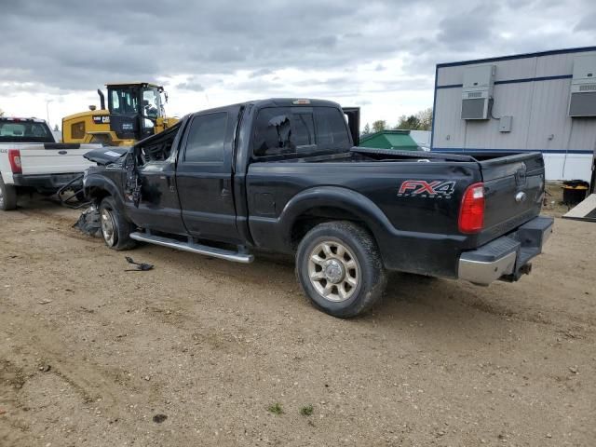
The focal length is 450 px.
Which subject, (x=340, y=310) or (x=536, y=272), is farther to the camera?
(x=536, y=272)

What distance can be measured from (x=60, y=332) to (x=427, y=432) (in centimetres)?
300

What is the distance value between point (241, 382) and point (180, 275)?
2.52m

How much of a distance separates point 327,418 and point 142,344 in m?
1.70

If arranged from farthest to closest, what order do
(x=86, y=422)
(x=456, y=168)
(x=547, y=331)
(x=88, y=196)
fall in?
(x=88, y=196) > (x=547, y=331) > (x=456, y=168) > (x=86, y=422)

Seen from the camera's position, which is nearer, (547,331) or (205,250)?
(547,331)

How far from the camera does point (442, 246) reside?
329 cm

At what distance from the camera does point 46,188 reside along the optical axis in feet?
30.6

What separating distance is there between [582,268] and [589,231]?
7.89 ft

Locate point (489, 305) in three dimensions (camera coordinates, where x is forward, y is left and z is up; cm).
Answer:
(429, -183, -79)

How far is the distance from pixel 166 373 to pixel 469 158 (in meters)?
2.82

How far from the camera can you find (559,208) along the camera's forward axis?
10195 mm

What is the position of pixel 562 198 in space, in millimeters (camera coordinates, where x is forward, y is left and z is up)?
(11289, -6645, 621)

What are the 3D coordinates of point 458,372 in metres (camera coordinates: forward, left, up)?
(3.17, -1.14, -1.06)

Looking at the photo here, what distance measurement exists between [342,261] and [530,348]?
161cm

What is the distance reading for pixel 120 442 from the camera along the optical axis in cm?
247

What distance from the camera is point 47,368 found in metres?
3.21

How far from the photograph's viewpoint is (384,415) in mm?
2709

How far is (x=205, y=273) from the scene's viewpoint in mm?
5359

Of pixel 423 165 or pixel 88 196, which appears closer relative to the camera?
pixel 423 165

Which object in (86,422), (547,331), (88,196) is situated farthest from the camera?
(88,196)

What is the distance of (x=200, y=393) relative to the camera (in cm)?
292

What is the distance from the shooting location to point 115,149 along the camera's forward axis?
22.1 feet
